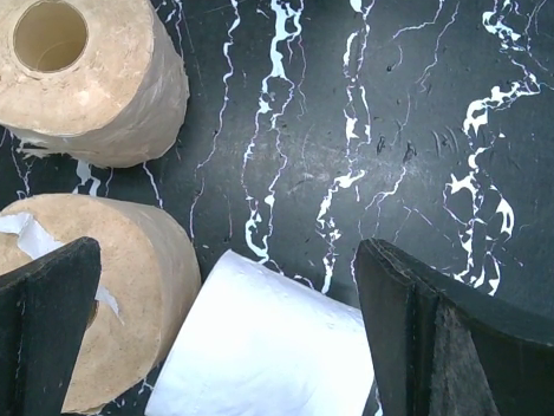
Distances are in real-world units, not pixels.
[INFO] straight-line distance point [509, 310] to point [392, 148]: 26.1cm.
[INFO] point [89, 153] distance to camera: 27.3cm.
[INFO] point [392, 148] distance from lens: 34.1cm.
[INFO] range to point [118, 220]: 23.2cm.
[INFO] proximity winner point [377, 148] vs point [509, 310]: Point [509, 310].
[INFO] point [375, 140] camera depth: 34.1cm.
